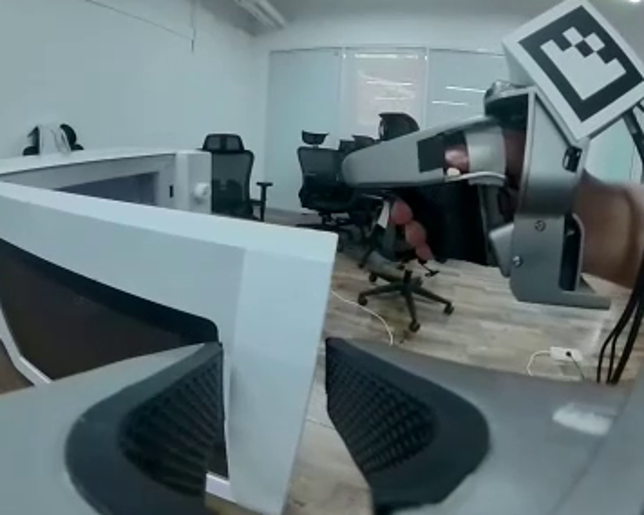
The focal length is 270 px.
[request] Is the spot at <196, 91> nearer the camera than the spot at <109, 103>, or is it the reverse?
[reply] The spot at <109, 103>.
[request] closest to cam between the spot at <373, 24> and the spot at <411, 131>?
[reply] The spot at <411, 131>.
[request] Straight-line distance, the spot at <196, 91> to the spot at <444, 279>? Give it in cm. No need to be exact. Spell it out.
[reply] Three hundred fourteen centimetres.
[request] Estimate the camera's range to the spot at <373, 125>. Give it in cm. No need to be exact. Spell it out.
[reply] Three hundred thirty-three centimetres.
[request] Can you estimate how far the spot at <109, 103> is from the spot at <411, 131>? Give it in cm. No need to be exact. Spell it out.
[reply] Two hundred twenty-two centimetres.
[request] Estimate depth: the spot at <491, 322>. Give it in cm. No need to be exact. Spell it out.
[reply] One hundred ninety-one centimetres.
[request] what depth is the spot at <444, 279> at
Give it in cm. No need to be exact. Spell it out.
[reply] Two hundred forty-five centimetres.
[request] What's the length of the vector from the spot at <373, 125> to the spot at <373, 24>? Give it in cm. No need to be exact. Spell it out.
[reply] One hundred thirty-six centimetres.
